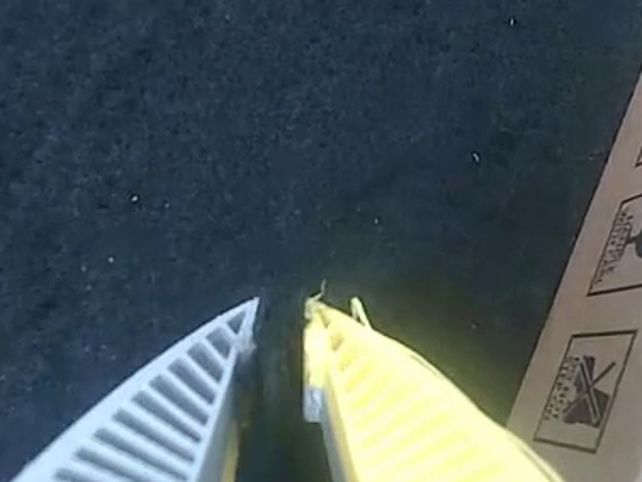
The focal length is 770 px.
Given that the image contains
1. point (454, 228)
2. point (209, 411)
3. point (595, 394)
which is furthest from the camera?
point (454, 228)

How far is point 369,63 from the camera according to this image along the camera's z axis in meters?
0.166

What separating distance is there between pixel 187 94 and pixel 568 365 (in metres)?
0.092

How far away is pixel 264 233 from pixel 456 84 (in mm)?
55

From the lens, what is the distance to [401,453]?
0.096 m

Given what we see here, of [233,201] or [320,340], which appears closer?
[320,340]

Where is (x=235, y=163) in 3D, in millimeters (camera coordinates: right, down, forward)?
(-17, -16, 157)

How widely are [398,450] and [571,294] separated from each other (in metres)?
0.078

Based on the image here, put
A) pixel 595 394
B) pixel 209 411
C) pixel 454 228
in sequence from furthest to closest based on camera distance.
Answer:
1. pixel 454 228
2. pixel 595 394
3. pixel 209 411

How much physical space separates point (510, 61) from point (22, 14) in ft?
0.339

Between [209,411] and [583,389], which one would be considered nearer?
[209,411]

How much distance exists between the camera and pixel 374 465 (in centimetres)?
9.5

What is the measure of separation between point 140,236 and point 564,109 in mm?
98

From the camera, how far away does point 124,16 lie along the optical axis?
156 mm

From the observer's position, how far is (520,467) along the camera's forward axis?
0.091 m

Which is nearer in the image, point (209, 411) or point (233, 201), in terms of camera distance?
point (209, 411)

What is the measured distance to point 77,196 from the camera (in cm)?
15.0

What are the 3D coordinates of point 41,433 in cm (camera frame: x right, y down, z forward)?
(-5.0, 3.5, 14.3)

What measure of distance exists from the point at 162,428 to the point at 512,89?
11.2 centimetres

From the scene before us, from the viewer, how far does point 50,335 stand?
0.478 ft

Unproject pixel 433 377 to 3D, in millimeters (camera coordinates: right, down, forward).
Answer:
(16, 19, 109)

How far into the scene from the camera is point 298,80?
16.2 cm

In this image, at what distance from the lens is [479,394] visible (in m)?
0.162
